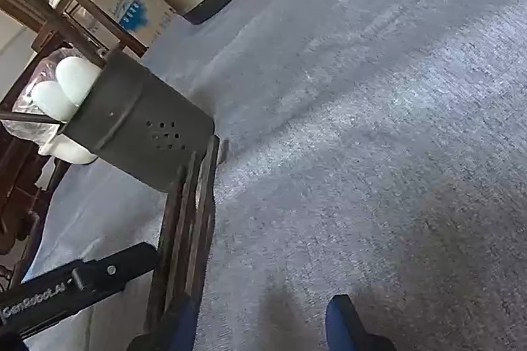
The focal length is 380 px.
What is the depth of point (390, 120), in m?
0.164
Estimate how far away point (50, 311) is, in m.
0.151
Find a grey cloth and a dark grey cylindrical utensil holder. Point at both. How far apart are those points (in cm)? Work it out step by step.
Grey cloth: at (470, 87), depth ≈ 13.8 cm
Dark grey cylindrical utensil holder: at (142, 126), depth ≈ 24.4 cm
Offset across the image ≈ 16.9 cm
Depth offset = 24.4 − 13.8 = 10.6 cm
Distance = √(offset across the image² + depth offset²) = √(16.9² + 10.6²) = 19.9 cm
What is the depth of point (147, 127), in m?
0.246
